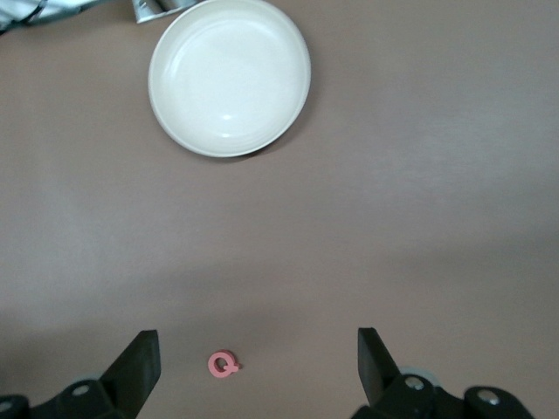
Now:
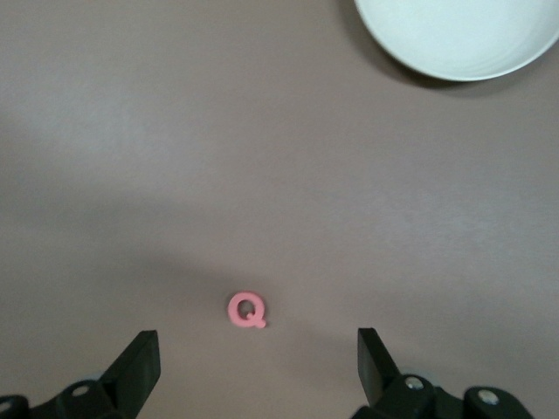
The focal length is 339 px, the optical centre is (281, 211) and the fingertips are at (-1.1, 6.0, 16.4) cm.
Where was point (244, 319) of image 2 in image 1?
[222, 371]
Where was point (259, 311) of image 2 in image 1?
[231, 362]
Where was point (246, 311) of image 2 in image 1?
[222, 365]
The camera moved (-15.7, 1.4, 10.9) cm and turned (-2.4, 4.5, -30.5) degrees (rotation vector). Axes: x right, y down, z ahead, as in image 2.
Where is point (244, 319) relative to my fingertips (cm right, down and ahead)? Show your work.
Match in image 1: (222, 371)
Lens distortion: small
Corrected for the turn = (222, 371) rotated by (2.4, -4.5, 30.5) degrees = (126, 299)
Parallax in x = 126 - 244 = -118 px
Pixels from centre = 126 - 281 = -155 px
Depth = (focal length × move right - pixels from centre × move ahead) / parallax = (339 × (-15.7) - (-155) × 10.9) / (-118) = (-5322.3 - (-1689.5)) / (-118) = -3632.8 / (-118) = 30.8 cm
Right of the camera = (x - centre x) × depth / focal length = (244 - 281) × 30.8 / 339 = -3.4 cm
Down from the camera = (y - centre y) × depth / focal length = (319 - 211) × 30.8 / 339 = 9.8 cm
From the fingertips = (right, down, depth) - fingertips = (-3.4, 9.8, 30.8) - (-1.1, 6.0, 16.4) = (-2.3, 3.8, 14.4) cm
If I closed now, would that point be between the fingertips? no
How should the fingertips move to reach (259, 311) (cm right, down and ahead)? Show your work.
Match in image 1: (231, 362)
Lens distortion: small
Corrected for the turn = (231, 362) rotated by (2.4, -4.5, 30.5) degrees = (139, 296)
Parallax in x = 139 - 259 = -120 px
Pixels from centre = 139 - 281 = -142 px
Depth = (focal length × move right - pixels from centre × move ahead) / parallax = (339 × (-15.7) - (-142) × 10.9) / (-120) = (-5322.3 - (-1547.8)) / (-120) = -3774.5 / (-120) = 31.5 cm
Right of the camera = (x - centre x) × depth / focal length = (259 - 281) × 31.5 / 339 = -2.0 cm
Down from the camera = (y - centre y) × depth / focal length = (311 - 211) × 31.5 / 339 = 9.3 cm
From the fingertips = (right, down, depth) - fingertips = (-2.0, 9.3, 31.5) - (-1.1, 6.0, 16.4) = (-0.9, 3.3, 15.1) cm
If I closed now, would that point be between the fingertips? no
